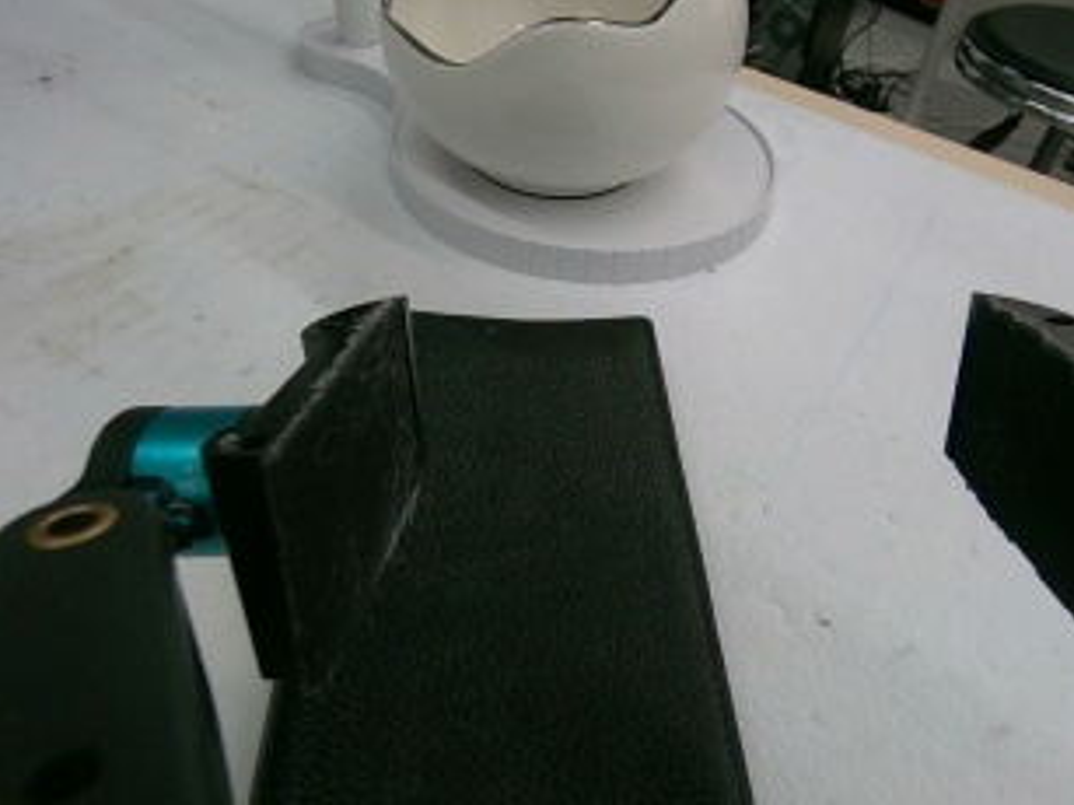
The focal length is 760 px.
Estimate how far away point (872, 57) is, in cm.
220.4
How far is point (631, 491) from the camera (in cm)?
19.8
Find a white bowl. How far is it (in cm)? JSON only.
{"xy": [561, 61], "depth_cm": 22.9}
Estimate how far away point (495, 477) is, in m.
0.20
